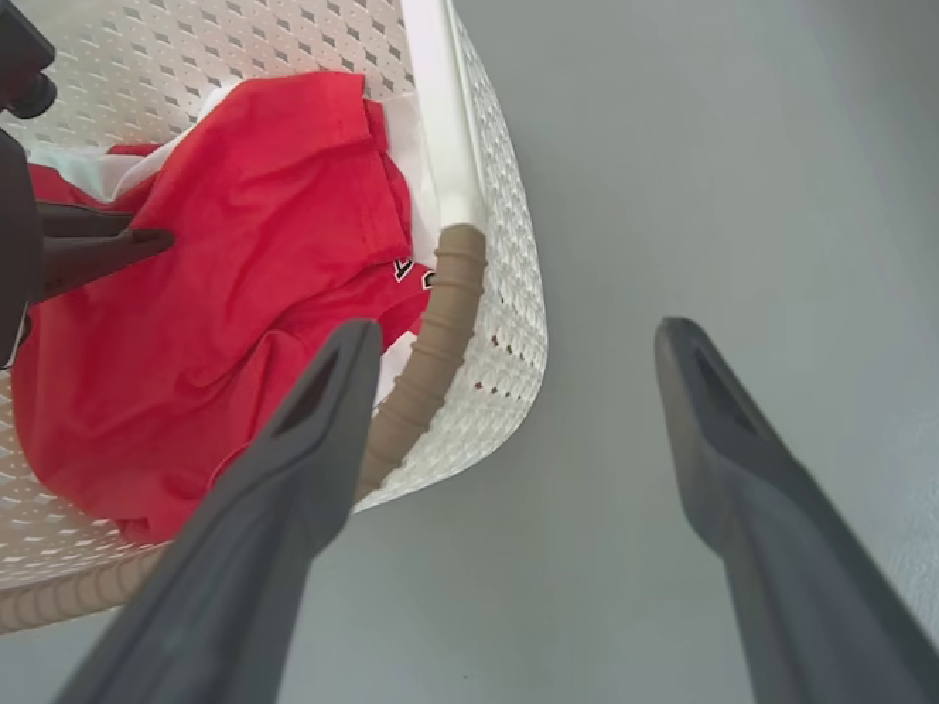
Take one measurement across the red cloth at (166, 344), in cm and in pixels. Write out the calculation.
Physical size ≈ 20.9 cm
Edge pixels: (29, 461), (388, 156)
Size in pixels = √((388 − 29)² + (461 − 156)²) = 471 px
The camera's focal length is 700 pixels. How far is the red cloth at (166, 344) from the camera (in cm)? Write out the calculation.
Depth = focal length × physical size ÷ size in pixels = 700 × 20.9 ÷ 471 = 31.1 cm
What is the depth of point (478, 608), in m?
0.30
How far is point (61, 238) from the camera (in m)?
0.27
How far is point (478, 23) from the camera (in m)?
0.36
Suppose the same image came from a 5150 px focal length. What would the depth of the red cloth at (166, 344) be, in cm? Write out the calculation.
Depth = focal length × physical size ÷ size in pixels = 5150 × 20.9 ÷ 471 = 228.5 cm
